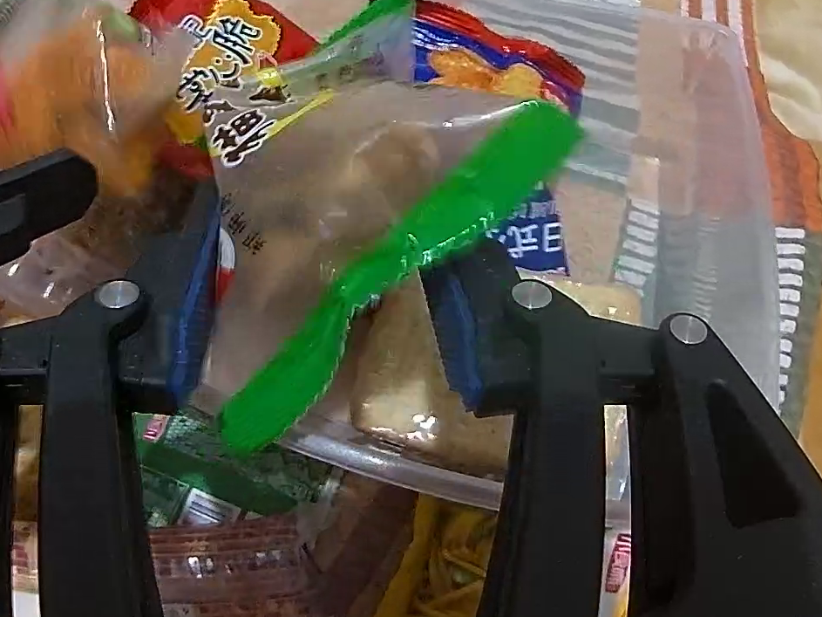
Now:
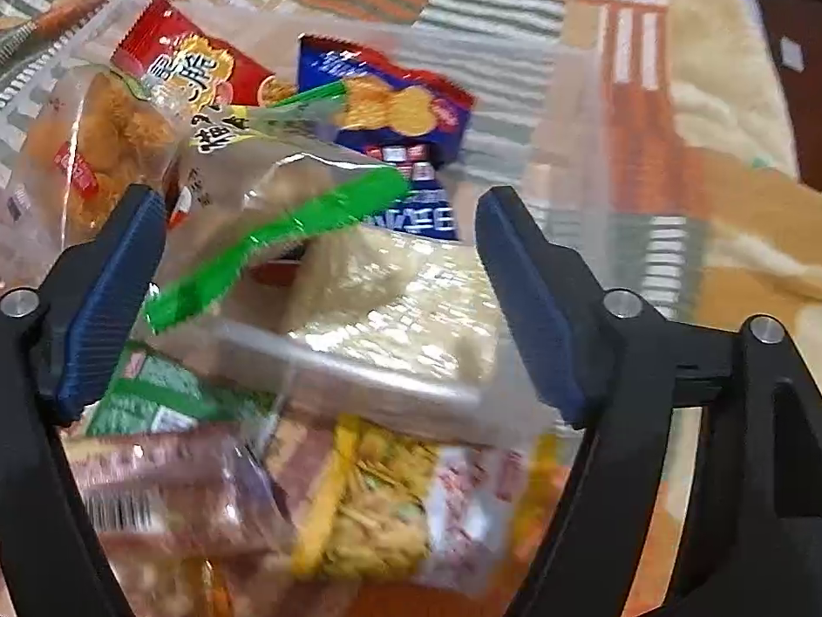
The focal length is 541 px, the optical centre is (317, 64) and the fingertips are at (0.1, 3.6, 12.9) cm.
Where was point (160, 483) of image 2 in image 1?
[197, 602]
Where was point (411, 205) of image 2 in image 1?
[517, 222]
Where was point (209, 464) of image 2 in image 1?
[261, 578]
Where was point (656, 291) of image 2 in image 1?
[781, 319]
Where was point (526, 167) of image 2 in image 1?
[631, 161]
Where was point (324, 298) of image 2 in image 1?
[408, 357]
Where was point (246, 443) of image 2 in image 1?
[304, 542]
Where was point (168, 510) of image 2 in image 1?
out of view
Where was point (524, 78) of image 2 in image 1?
[615, 48]
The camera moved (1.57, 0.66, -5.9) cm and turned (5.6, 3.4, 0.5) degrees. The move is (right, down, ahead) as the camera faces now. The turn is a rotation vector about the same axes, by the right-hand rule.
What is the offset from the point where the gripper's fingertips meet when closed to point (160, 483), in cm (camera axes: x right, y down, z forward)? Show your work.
In image 1: (197, 602)
Lens distortion: too large to triangulate
Depth by eye ~ 12.0 cm
Right of the camera ~ -4.7 cm
Down from the camera ~ 12.5 cm
From the fingertips = (right, down, depth) - fingertips = (-4.7, 12.5, 12.0) - (0.1, 3.6, 12.9) = (-4.8, 8.9, -0.9) cm
Would the fingertips close on that exact spot? no
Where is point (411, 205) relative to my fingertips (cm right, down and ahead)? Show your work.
In image 1: (517, 222)
Lens distortion: too large to triangulate
Depth by eye ~ 21.2 cm
Right of the camera ~ 3.8 cm
Down from the camera ~ 5.7 cm
From the fingertips = (right, down, depth) - fingertips = (3.8, 5.7, 21.2) - (0.1, 3.6, 12.9) = (3.7, 2.1, 8.3) cm
Would the fingertips close on that exact spot? no
